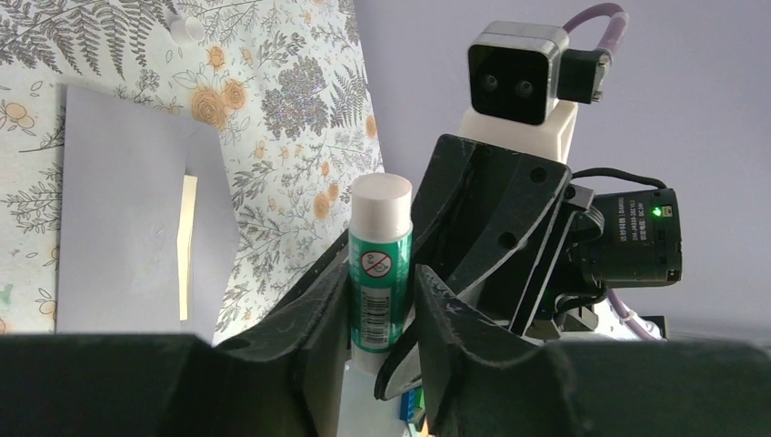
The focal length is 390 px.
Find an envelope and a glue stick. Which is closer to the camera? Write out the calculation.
Envelope: at (135, 146), depth ~ 31.2 cm
Glue stick: at (381, 190), depth ~ 11.1 cm
Compare the depths: 11.1 < 31.2
Closer: glue stick
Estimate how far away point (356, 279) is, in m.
0.12
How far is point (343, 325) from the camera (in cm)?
11.1
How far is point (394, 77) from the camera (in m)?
0.71
